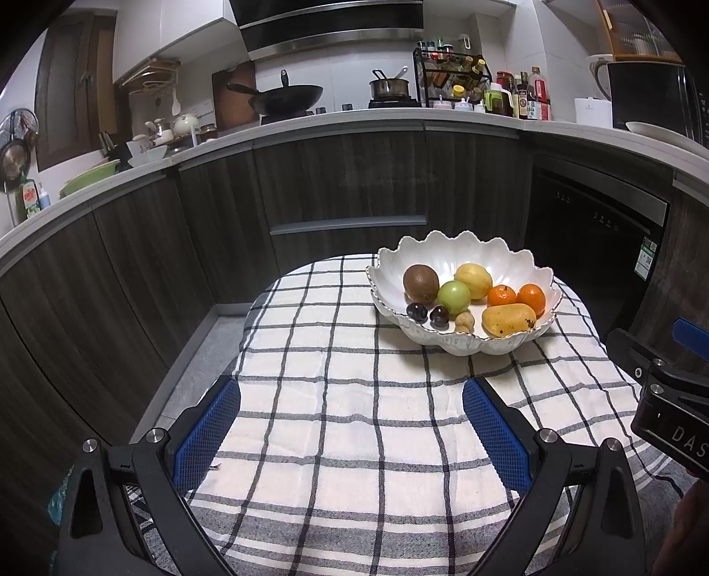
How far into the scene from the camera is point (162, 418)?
2.514 ft

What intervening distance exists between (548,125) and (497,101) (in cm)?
38.1

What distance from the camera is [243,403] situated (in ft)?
0.94

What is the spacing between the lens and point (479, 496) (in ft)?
0.56

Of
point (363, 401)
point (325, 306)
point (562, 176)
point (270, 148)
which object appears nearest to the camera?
point (363, 401)

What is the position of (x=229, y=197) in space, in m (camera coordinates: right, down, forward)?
(-0.463, -0.394, 0.909)

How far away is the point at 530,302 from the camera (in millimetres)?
308

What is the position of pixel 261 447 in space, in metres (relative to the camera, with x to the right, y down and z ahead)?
(-0.092, 0.149, 0.237)

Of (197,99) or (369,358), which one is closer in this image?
(369,358)

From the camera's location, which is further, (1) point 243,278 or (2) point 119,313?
(1) point 243,278

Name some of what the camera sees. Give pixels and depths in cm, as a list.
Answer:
- checked cloth (337,426): 25.8 cm
- pot (389,87): 83.1 cm
- white counter (310,122): 73.1 cm
- wok (284,95): 81.8 cm
- yellow mango (508,319): 30.2 cm
- green round fruit (453,298): 35.0 cm

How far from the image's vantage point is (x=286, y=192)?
90.0cm

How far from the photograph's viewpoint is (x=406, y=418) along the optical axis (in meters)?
0.26

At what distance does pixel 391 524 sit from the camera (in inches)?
6.51

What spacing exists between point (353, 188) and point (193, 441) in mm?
926

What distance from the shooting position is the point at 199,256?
3.493 feet

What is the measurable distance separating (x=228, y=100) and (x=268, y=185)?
813 mm

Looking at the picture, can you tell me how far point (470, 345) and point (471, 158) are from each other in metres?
0.79
